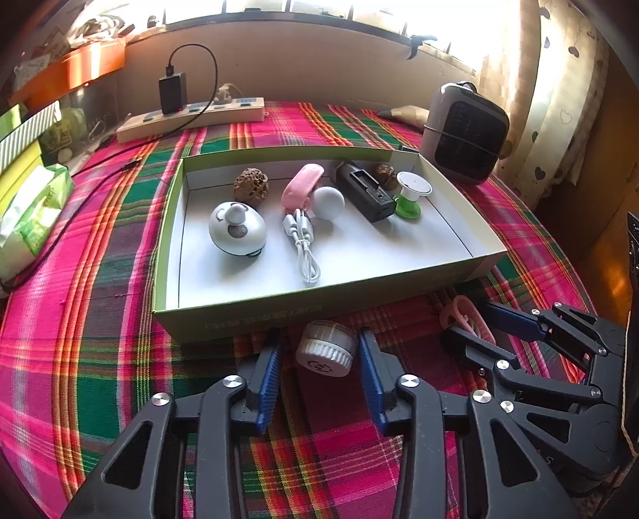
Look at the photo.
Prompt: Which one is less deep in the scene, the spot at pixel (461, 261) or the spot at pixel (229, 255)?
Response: the spot at pixel (461, 261)

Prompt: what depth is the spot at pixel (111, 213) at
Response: Roughly 16.6 centimeters from the viewpoint.

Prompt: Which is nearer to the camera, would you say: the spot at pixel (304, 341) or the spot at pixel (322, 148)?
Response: Closer: the spot at pixel (304, 341)

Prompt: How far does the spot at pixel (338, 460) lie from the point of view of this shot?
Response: Looks like 9.4 centimeters.

